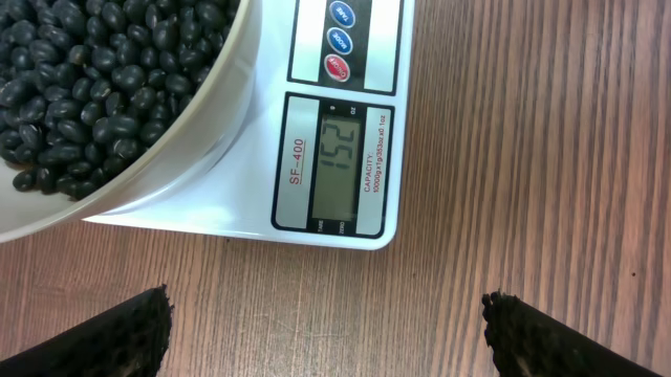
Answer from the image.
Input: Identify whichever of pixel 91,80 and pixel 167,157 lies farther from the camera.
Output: pixel 91,80
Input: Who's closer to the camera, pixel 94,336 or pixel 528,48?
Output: pixel 94,336
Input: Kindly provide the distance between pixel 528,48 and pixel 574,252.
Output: 11.6 cm
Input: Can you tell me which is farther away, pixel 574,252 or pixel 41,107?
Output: pixel 574,252
